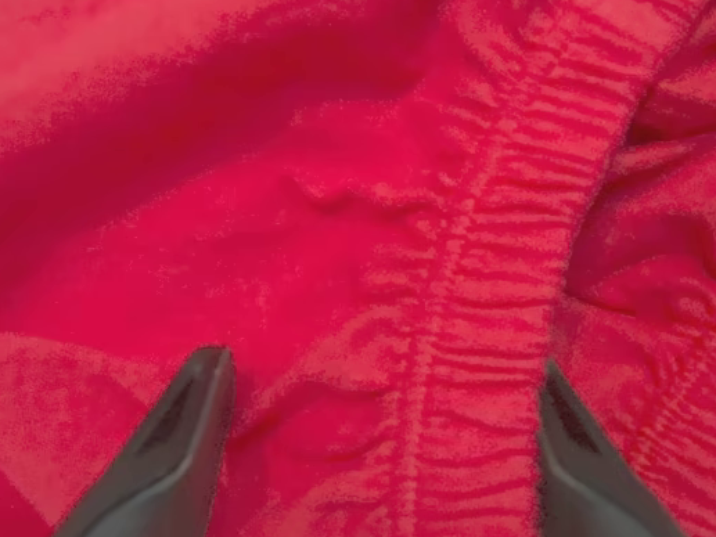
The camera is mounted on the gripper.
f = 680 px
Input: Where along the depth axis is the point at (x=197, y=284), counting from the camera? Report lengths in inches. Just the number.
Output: 4.4
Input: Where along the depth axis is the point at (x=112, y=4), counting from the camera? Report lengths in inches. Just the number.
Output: 4.4
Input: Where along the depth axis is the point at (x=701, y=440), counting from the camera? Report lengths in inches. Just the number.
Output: 4.2
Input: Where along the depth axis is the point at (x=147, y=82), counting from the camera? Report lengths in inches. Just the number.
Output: 4.1
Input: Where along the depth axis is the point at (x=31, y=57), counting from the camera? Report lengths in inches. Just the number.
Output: 4.3
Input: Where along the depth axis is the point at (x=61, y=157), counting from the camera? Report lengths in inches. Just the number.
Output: 4.2
